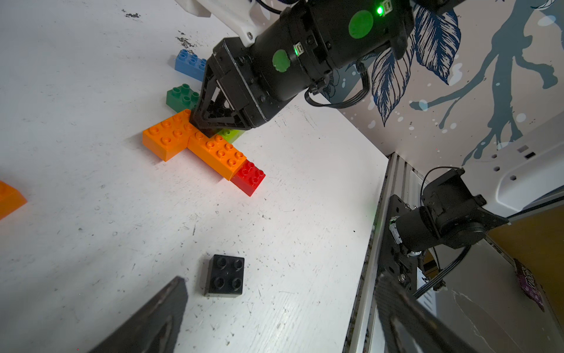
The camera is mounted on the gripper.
**Question:** What do the fingertips have to move, sideways, up/down and forward/back, to reach the orange lego brick at (214, 150)?
**Answer:** left: 7.9cm, up: 0.3cm, forward: 16.2cm

